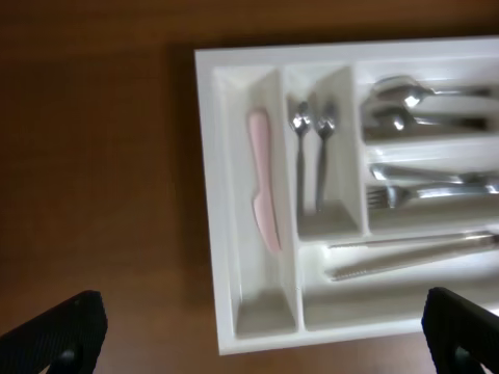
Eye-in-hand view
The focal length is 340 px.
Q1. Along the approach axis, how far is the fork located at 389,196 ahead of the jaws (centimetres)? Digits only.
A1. 30.7

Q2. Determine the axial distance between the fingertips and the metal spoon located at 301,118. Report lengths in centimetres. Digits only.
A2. 34.2

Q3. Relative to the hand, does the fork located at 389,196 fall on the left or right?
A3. right

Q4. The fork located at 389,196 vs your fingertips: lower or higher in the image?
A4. higher

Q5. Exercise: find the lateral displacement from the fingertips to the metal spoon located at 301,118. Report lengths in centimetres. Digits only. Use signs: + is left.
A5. -4.3

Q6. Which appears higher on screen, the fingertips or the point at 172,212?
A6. the point at 172,212

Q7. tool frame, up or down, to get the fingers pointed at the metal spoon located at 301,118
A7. down

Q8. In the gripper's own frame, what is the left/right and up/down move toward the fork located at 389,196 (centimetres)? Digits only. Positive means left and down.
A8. (-15.4, 12.5)

